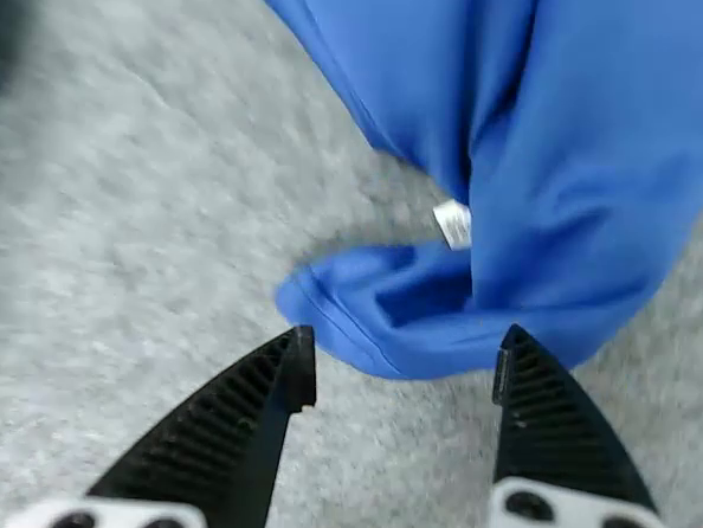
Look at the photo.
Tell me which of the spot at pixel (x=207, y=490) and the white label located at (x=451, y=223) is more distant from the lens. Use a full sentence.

Measured from the camera, the farther of the spot at pixel (x=207, y=490) and the white label located at (x=451, y=223) is the white label located at (x=451, y=223).

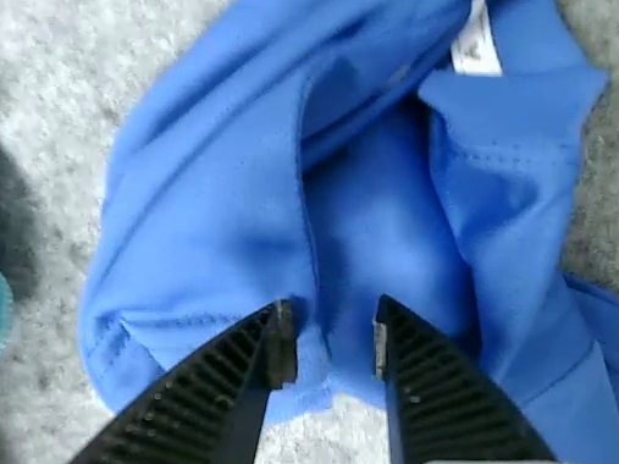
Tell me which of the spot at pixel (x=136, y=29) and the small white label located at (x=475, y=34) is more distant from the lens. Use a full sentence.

Measured from the camera, the farther of the spot at pixel (x=136, y=29) and the small white label located at (x=475, y=34) is the spot at pixel (x=136, y=29).

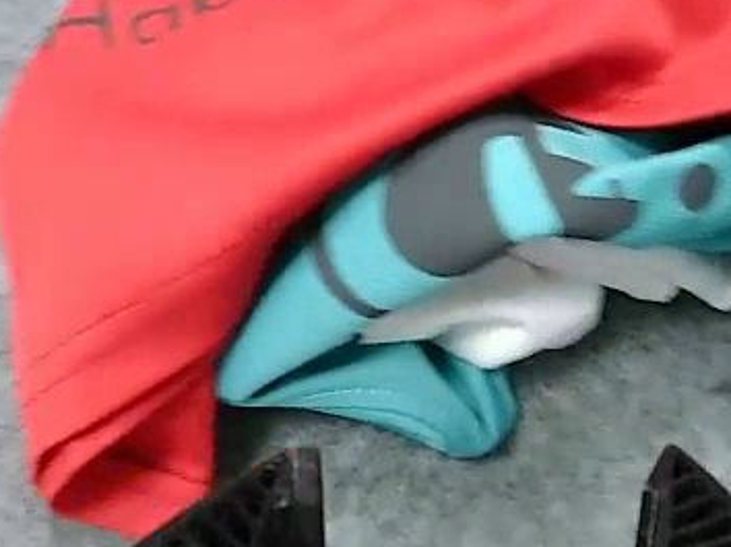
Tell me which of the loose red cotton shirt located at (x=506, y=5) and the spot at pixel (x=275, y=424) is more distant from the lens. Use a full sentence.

Measured from the camera, the farther of the loose red cotton shirt located at (x=506, y=5) and the spot at pixel (x=275, y=424) is the spot at pixel (x=275, y=424).

